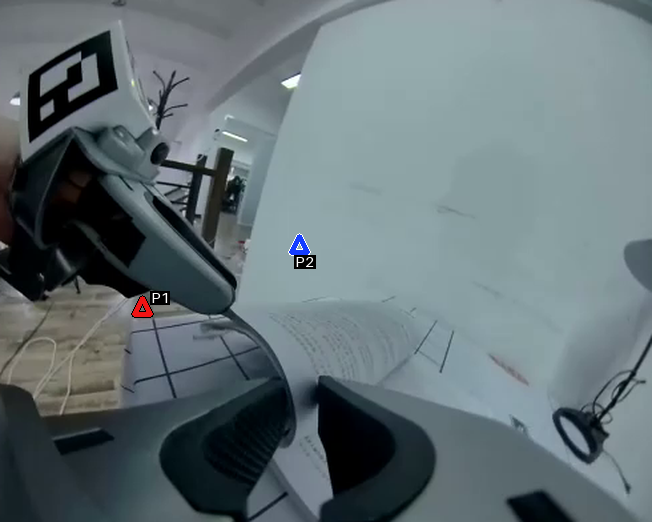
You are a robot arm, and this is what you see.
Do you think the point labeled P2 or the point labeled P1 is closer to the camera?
the point labeled P2
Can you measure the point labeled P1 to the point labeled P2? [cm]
129.2 cm
